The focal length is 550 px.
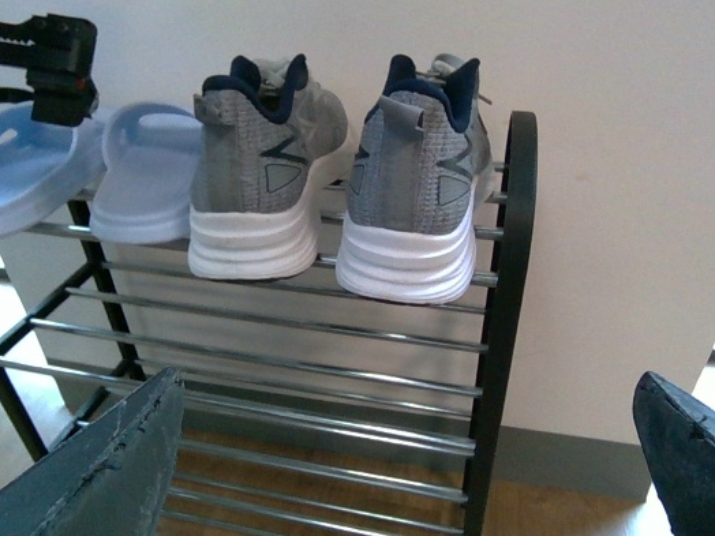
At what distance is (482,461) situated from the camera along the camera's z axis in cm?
43.8

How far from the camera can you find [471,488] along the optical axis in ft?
1.551

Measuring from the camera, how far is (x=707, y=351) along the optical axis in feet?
2.017

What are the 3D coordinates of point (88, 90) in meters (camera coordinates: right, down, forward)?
(-0.160, -0.106, 0.322)

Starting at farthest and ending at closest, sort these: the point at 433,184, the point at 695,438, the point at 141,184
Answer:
the point at 141,184, the point at 433,184, the point at 695,438

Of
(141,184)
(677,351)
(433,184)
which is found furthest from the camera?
(677,351)

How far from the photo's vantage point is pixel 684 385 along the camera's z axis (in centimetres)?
65.2

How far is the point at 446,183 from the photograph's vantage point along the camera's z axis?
11.67 inches

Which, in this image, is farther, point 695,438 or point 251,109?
point 251,109

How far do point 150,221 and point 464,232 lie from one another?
8.27 inches

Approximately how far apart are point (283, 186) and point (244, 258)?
51 millimetres

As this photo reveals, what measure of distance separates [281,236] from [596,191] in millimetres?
352

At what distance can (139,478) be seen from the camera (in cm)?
8.2

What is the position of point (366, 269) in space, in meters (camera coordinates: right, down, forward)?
(0.005, 0.001, 0.324)

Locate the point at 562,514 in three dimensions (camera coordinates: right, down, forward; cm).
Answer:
(29.5, 35.5, 77.3)

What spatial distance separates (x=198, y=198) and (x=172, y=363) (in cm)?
56.8

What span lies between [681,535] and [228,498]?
816 millimetres

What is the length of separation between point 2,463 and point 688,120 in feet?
3.410

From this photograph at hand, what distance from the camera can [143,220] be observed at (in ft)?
1.215

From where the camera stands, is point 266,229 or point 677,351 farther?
point 677,351

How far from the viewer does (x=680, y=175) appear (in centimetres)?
51.6

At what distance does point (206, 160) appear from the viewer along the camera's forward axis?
1.080 feet
